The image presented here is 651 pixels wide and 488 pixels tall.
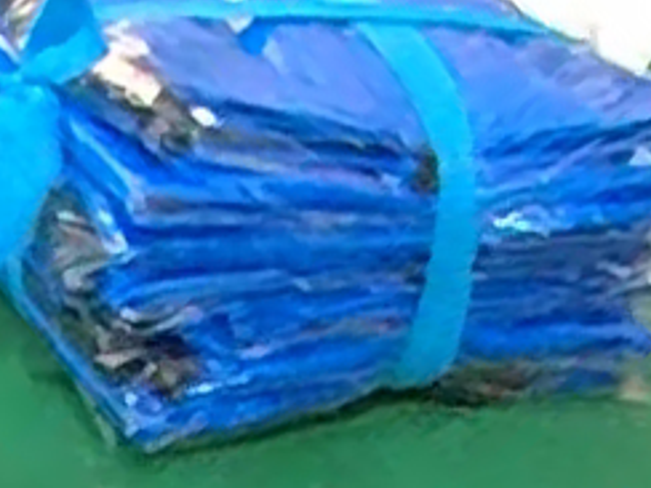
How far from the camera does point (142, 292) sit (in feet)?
2.68

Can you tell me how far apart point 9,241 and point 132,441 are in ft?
0.40

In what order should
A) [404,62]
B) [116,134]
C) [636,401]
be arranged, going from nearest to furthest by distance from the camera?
[116,134] → [404,62] → [636,401]

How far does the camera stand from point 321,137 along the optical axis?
0.82 meters

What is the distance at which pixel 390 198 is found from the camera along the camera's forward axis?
85.7cm

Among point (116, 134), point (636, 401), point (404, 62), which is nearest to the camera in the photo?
point (116, 134)

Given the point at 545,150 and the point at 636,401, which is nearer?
the point at 545,150

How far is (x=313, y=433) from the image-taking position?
87.0cm

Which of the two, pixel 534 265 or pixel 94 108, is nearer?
pixel 94 108

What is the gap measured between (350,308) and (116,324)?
0.13m

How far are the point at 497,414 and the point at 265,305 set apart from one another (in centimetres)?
18.3

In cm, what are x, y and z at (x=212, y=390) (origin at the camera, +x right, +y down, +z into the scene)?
(-5.7, 7.4, 84.0)

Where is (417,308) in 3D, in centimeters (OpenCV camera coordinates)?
(4.9, 3.4, 89.6)

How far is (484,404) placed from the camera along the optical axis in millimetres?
960

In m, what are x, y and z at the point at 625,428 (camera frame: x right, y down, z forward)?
(0.173, 0.107, 0.990)

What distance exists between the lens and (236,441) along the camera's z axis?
2.846 feet

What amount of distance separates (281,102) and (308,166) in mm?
34

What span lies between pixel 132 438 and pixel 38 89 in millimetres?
188

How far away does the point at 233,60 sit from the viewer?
867 mm

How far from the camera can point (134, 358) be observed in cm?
83.5

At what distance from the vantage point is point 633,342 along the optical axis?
3.310 ft

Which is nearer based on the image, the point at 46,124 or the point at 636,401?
the point at 46,124

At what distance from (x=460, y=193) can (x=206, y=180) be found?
0.15 m
